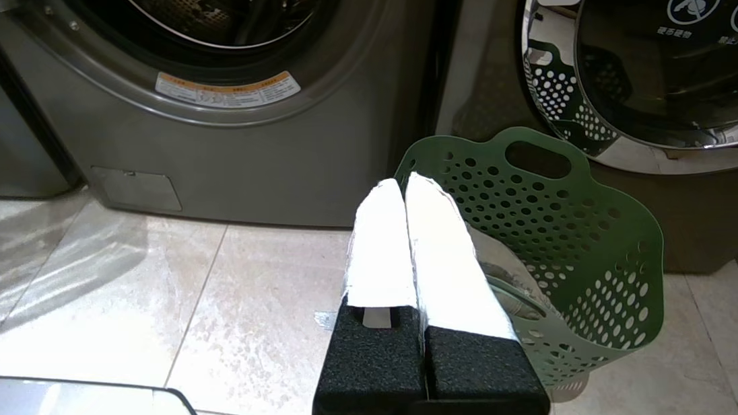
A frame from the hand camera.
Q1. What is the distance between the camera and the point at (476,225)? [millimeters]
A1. 834 millimeters.

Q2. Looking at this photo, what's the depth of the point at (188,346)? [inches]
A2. 31.4 inches.

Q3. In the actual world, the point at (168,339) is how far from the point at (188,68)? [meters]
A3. 0.492 meters.

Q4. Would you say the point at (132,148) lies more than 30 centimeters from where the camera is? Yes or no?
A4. Yes.

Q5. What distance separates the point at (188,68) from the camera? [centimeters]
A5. 72.1 centimeters.

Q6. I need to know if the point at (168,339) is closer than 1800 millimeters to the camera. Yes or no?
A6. Yes.

